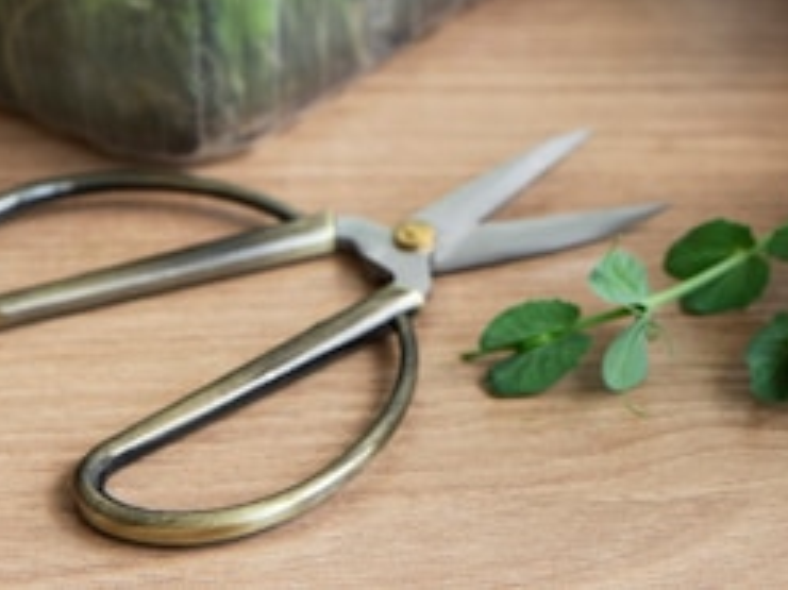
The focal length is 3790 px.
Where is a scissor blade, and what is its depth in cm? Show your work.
Pixel: (537, 237)
Edge pixels: (435, 263), (661, 208)
Apparent size = sqrt((661 - 435)**2 + (263 - 208)**2) = 233 px
Real size ~ 4.1 cm
Distance from the camera = focal length * real size / apparent size = 3790 * 4.1 / 233 = 66.7 cm
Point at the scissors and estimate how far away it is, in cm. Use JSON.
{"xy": [298, 355], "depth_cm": 63.4}
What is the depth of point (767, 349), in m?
0.641
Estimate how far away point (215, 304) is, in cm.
66.2
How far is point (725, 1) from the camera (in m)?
0.772
